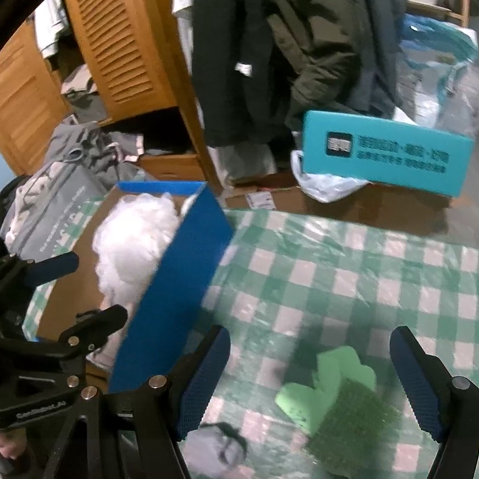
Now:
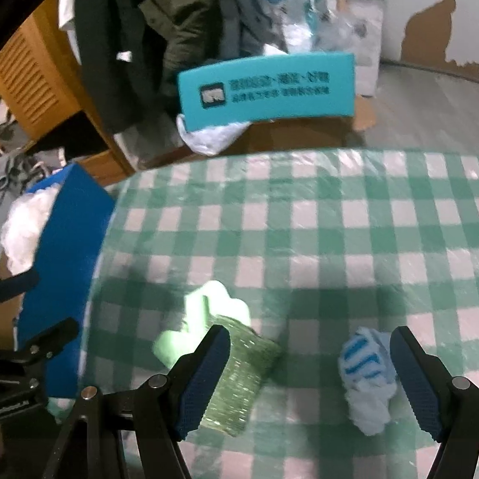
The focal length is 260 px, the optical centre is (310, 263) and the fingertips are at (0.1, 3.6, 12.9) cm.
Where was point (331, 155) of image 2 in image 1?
[456, 249]
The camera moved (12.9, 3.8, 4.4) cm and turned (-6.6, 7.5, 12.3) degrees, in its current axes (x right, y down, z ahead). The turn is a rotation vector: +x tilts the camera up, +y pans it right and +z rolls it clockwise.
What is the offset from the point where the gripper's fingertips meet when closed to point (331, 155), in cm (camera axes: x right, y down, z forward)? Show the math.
Same point in image 1: (456, 249)
Lens distortion: too large to triangulate
Depth ≈ 31.4 cm
Right of the camera ≈ 2.6 cm
Down from the camera ≈ -14.0 cm
Offset = (right, down, depth) - fingertips = (2.6, -14.0, 31.4) - (0.1, 3.6, 12.9) = (2.5, -17.6, 18.5) cm
Would the fingertips close on that exact spot? no
